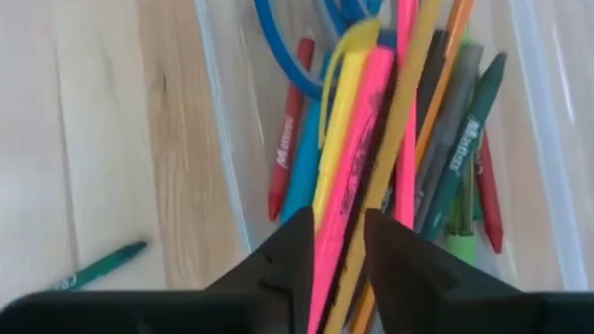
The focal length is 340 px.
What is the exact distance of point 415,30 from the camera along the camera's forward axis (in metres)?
0.119

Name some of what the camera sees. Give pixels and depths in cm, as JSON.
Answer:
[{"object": "school supplies", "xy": [422, 128], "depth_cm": 13.4}, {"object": "pink marker", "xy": [351, 170], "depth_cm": 13.2}, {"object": "blue scissors", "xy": [321, 11], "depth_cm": 14.6}]

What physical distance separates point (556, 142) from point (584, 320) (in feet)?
0.526

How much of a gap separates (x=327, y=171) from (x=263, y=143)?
4.6 centimetres

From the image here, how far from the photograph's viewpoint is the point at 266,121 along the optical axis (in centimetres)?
16.9

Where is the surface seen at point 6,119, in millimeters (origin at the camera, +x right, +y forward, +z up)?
(-147, 177, 24)

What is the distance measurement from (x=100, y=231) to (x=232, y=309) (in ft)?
0.552

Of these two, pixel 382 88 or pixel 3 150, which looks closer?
pixel 382 88

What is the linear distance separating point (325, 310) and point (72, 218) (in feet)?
0.440

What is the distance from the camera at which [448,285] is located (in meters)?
0.060

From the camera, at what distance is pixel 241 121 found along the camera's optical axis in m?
0.170

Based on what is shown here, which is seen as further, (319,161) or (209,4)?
(209,4)

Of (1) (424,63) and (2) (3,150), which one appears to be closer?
(1) (424,63)

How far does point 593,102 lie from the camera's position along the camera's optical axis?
159 millimetres

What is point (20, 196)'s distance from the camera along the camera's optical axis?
6.98 inches

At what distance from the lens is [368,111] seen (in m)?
0.126

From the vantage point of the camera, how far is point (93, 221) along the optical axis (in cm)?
17.5

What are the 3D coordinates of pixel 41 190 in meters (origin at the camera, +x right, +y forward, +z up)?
(-0.130, 0.177, -0.012)
